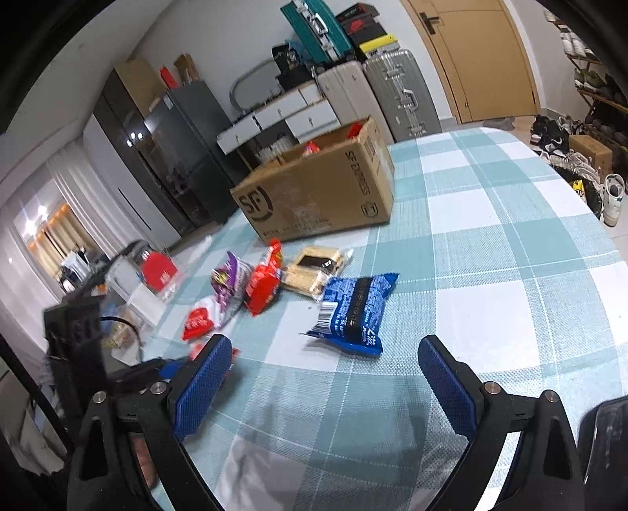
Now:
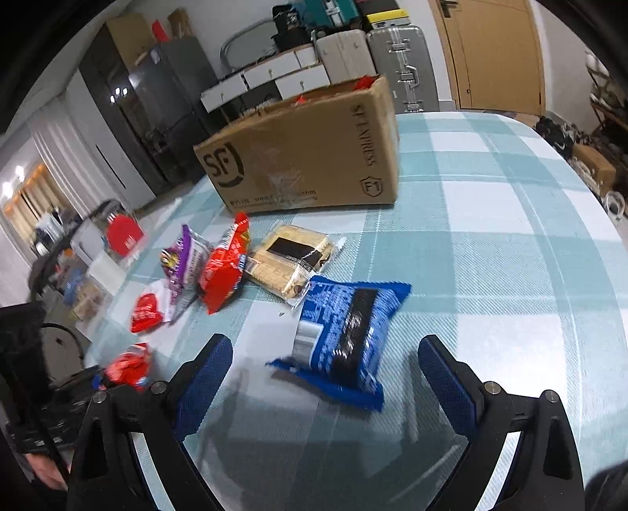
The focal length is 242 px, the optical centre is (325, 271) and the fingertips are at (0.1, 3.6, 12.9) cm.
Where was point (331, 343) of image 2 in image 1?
[343, 312]
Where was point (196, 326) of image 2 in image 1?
[242, 327]
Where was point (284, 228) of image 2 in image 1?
[308, 248]
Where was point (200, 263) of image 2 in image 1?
[245, 278]
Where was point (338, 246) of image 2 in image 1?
[348, 256]
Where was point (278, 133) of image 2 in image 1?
[297, 177]
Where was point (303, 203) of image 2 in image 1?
[321, 229]
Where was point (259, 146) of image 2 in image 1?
[282, 187]
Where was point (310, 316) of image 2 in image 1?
[329, 298]
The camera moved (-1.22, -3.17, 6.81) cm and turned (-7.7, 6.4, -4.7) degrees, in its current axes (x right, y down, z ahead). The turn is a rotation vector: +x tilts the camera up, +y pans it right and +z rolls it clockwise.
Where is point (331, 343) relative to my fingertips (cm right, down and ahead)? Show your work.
Same point in image 1: (343, 312)
Lens distortion: small
With the camera's turn undone = (343, 312) rotated by (7.7, -6.4, 4.7) degrees = (314, 279)
Disparity in y = 279 - 343 = -64 px
Pixels from centre = 279 - 271 = 8 px
Depth = (focal length × move down - pixels from centre × move ahead) / disparity = (242 × (-3.17) - 8 × 6.81) / (-64) = (-767.14 - 54.48) / (-64) = -821.62 / (-64) = 12.8 cm
Right of the camera = (x - centre x) × depth / focal length = (331 - 325) × 12.8 / 242 = 0.3 cm
Down from the camera = (y - centre y) × depth / focal length = (343 - 271) × 12.8 / 242 = 3.8 cm
From the fingertips = (right, down, depth) - fingertips = (0.3, 3.8, 12.8) - (0.1, 3.6, 12.9) = (0.2, 0.2, -0.1) cm
Between the fingers? yes
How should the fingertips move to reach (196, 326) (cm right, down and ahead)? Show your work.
Same point in image 1: (242, 327)
Lens distortion: too large to triangulate
Depth by eye ≈ 20.7 cm
Right of the camera ≈ -12.6 cm
Down from the camera ≈ 5.4 cm
From the fingertips = (right, down, depth) - fingertips = (-12.6, 5.4, 20.7) - (0.1, 3.6, 12.9) = (-12.7, 1.8, 7.8) cm
Between the fingers? no
